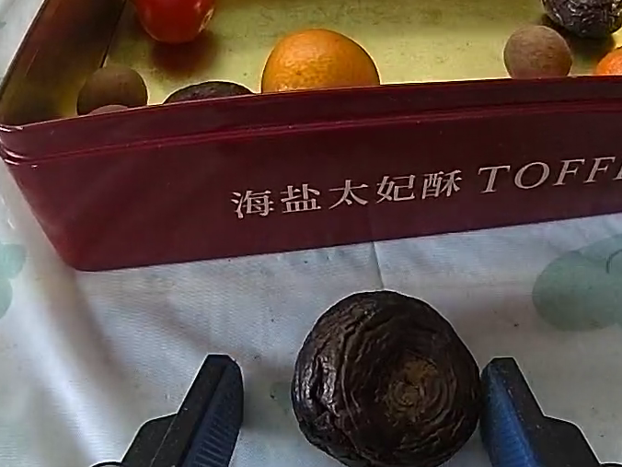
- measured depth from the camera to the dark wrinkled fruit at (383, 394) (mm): 101
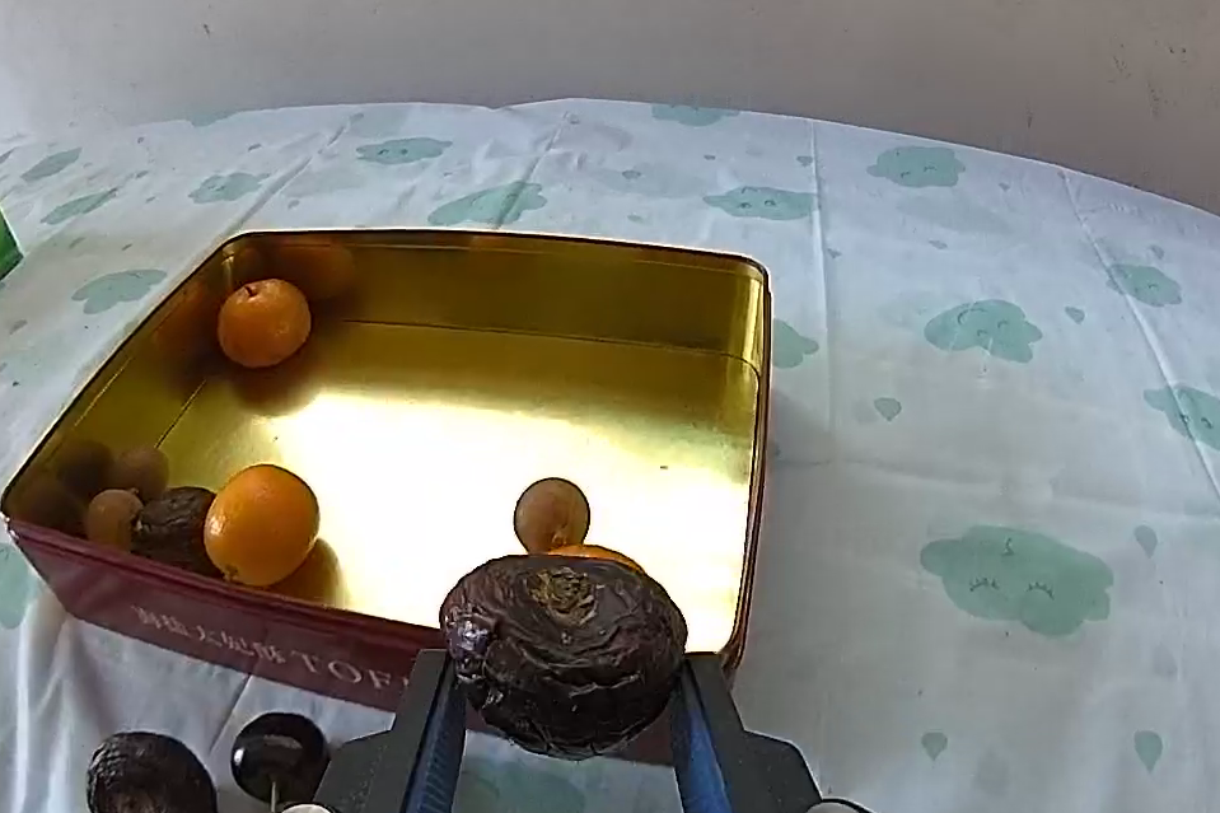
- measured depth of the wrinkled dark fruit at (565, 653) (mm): 111
